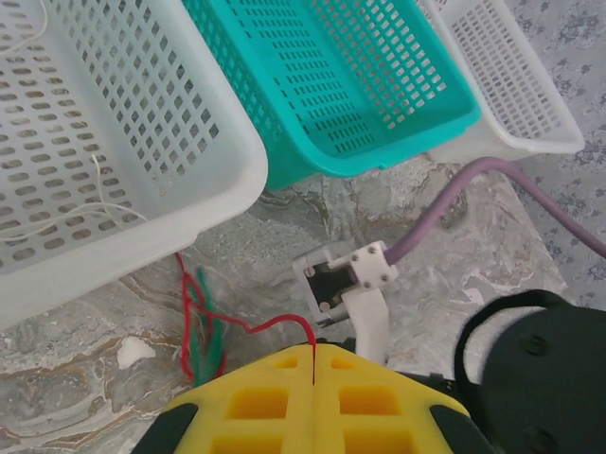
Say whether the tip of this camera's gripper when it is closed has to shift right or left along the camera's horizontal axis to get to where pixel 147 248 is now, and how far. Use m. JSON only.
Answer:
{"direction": "left", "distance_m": 0.069}

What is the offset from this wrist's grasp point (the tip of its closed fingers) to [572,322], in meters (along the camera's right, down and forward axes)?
(0.082, -0.005, 0.022)

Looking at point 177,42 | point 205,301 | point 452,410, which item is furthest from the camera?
point 205,301

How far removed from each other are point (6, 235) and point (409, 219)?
14.02 inches

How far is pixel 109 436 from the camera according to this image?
0.683 ft

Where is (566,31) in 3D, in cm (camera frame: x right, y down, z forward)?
(38.6, -29.2, 54.7)

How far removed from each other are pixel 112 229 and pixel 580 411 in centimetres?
25.4

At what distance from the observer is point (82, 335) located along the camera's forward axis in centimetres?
22.0

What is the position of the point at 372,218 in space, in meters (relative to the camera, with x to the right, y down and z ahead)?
(0.068, -0.009, 0.389)

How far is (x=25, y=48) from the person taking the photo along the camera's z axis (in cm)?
25.9

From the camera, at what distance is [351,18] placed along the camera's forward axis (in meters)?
0.432

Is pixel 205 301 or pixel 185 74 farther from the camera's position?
pixel 205 301

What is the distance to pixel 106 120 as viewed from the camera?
265mm

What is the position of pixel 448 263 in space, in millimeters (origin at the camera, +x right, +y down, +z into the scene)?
(162, 41, 427)

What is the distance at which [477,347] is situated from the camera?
0.398m

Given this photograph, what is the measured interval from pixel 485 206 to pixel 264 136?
1.249 feet

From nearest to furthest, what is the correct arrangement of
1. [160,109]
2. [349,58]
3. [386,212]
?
[160,109] < [386,212] < [349,58]

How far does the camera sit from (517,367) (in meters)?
0.114

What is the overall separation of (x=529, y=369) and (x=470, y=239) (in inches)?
15.01

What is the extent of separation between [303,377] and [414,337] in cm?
31.1

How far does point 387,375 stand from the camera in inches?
2.89

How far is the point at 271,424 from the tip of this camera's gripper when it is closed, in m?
0.035

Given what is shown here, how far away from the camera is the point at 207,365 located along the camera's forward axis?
0.820ft

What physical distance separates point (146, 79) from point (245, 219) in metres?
0.126

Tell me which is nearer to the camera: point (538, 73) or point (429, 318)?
point (429, 318)

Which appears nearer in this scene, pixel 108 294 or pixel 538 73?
pixel 108 294

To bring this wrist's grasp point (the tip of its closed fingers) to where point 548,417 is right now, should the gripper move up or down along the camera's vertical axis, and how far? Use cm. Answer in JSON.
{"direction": "down", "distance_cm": 1.9}
